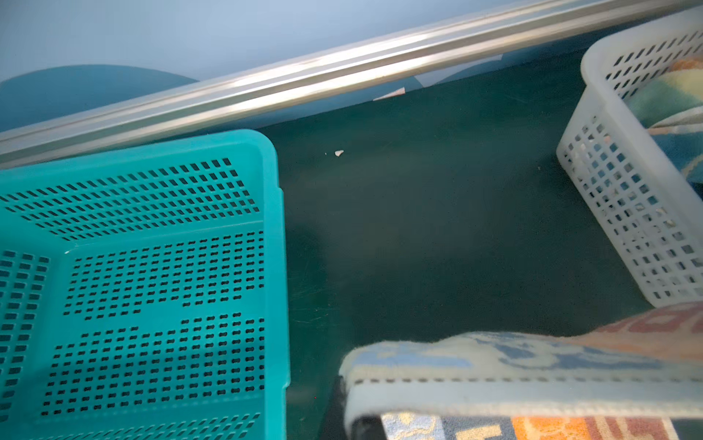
point <243, 141> vs the silver rail at <304, 87> nearer camera = Point <243, 141>.
range to the teal perforated plastic basket at <274, 267> = 18.2cm.
point <556, 254> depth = 26.5cm.
point <371, 147> depth estimate = 32.5cm.
distance from camera to point <131, 72> = 26.5cm.
viewer distance to point <344, 399> = 8.1cm.
